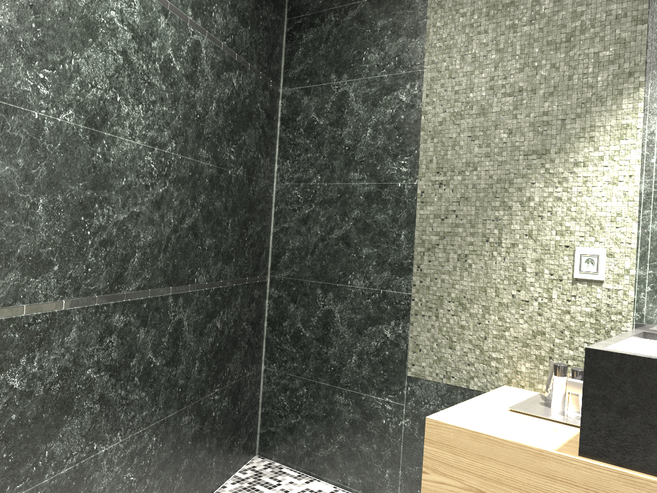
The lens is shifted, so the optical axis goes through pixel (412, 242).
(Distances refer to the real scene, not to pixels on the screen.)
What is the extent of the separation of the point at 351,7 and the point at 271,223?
4.29 feet

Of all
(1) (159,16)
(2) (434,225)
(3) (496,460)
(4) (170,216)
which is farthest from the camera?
(2) (434,225)

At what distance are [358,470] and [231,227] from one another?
141 cm

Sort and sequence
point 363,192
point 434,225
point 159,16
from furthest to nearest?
point 363,192 > point 434,225 > point 159,16

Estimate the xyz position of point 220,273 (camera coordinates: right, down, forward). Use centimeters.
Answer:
(-94, 15, 275)

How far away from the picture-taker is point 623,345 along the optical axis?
1.87 m

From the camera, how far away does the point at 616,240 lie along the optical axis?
2223 mm

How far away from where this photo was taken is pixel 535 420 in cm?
198

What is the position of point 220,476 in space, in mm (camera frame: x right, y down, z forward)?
(-993, 1209, 2893)

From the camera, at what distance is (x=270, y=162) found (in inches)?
129

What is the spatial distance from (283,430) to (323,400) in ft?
1.22

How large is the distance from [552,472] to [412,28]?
7.05 feet

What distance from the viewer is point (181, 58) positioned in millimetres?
2298

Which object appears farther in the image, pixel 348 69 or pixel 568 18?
pixel 348 69

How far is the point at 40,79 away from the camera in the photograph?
1596 millimetres

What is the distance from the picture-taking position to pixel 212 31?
253 centimetres

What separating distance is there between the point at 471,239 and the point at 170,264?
130 cm

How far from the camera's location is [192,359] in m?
2.54

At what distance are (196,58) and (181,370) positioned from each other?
1.35 metres

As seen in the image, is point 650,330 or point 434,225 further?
point 434,225

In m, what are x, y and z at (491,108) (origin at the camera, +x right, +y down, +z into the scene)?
(0.36, -0.61, 2.56)

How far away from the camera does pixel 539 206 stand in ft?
7.92
